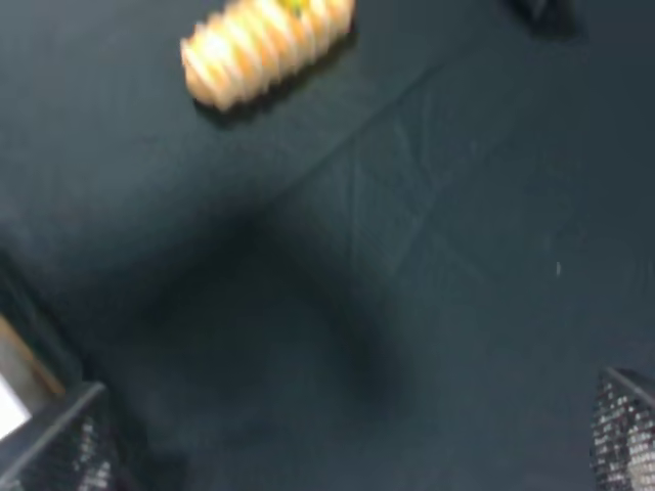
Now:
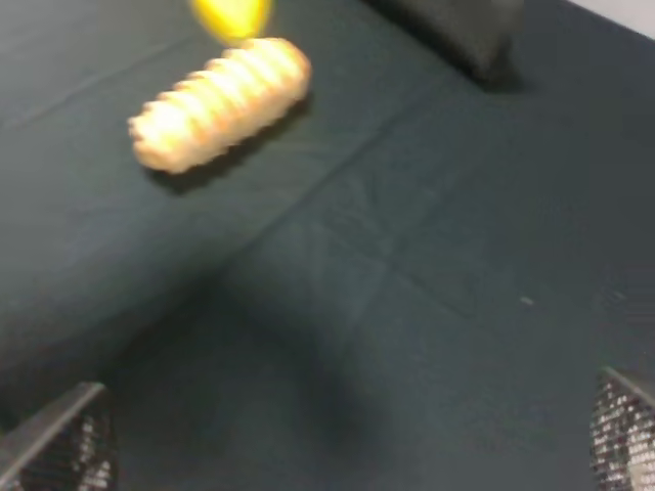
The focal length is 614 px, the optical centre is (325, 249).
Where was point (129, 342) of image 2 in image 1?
[176, 276]
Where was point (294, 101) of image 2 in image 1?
[337, 36]
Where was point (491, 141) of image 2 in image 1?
[540, 91]
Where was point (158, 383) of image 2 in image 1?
[203, 317]
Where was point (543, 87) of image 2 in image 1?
[599, 34]
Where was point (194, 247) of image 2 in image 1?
[238, 186]
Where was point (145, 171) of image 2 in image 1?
[192, 101]
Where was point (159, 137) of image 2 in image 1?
[206, 66]
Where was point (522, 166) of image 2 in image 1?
[569, 120]
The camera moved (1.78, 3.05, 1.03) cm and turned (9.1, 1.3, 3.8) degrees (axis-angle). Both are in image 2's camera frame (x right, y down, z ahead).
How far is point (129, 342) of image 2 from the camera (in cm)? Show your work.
Match in image 1: (176, 276)
Lens distortion: small
Corrected for the turn = (176, 276) rotated by (-9.1, -1.3, -3.8) degrees = (163, 386)
Parallax in y = 386 - 342 = 44 px
Pixels from centre = 386 - 249 = 137 px
Depth = (focal length * move down - pixels from centre * move ahead) / parallax = (614 * 3.05 - 137 * 1.03) / 44 = (1872.7 - 141.11) / 44 = 1731.59 / 44 = 39.4 cm
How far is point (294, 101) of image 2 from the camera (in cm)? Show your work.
Match in image 1: (337, 36)
Lens distortion: small
Corrected for the turn = (337, 36) rotated by (-9.1, -1.3, -3.8) degrees = (312, 140)
Parallax in y = 140 - 101 = 39 px
Pixels from centre = 140 - 249 = -109 px
Depth = (focal length * move down - pixels from centre * move ahead) / parallax = (614 * 3.05 - (-109) * 1.03) / 39 = (1872.7 - (-112.27)) / 39 = 1984.97 / 39 = 50.9 cm
